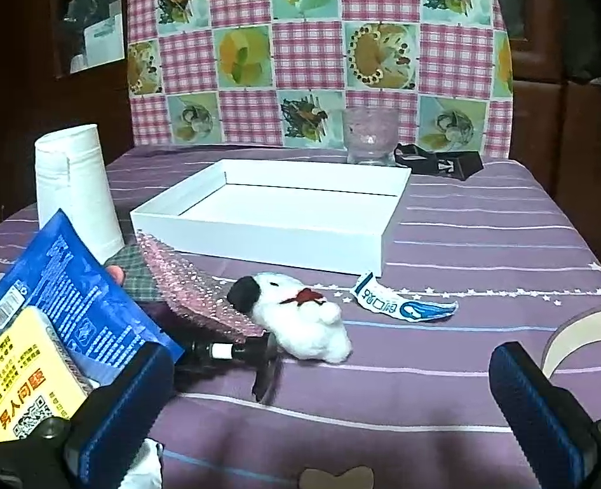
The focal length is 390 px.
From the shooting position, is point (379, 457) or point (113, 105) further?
point (113, 105)

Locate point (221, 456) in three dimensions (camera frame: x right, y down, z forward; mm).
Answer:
(-43, 110, 179)

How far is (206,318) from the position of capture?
0.668 feet

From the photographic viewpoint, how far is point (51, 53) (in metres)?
0.787

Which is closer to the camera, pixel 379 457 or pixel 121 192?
pixel 379 457

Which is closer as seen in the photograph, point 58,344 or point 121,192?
point 58,344

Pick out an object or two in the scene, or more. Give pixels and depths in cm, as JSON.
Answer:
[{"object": "white plush toy", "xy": [298, 312], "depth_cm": 22.1}, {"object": "shallow white cardboard box", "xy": [270, 211], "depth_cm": 46.4}, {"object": "purple-clothed counter", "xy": [460, 388], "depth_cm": 20.4}]

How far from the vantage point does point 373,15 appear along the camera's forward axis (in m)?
0.535

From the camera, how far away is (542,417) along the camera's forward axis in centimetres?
6.9

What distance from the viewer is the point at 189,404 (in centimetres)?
21.2

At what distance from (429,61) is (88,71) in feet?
2.547

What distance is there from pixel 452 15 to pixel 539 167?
0.322m

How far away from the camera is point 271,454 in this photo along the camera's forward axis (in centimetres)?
17.9

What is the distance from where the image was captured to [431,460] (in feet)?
0.540

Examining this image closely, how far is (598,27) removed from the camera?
17.48 inches

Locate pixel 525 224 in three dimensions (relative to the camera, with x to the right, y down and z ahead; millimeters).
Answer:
(248, -21, 381)

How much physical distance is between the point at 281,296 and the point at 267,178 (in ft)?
1.018

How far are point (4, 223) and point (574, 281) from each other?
0.801 metres
